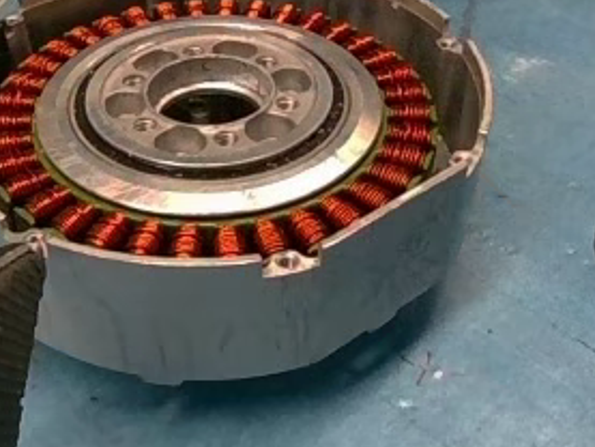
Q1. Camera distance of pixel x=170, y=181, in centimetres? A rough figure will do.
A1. 14 centimetres

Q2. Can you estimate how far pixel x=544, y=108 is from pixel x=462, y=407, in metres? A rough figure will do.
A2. 0.10 metres

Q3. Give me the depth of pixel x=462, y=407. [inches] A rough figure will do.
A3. 6 inches

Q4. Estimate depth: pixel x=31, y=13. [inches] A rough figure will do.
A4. 7 inches

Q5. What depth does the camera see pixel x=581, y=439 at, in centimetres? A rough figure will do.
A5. 15 centimetres

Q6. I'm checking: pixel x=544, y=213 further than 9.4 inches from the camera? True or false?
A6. False

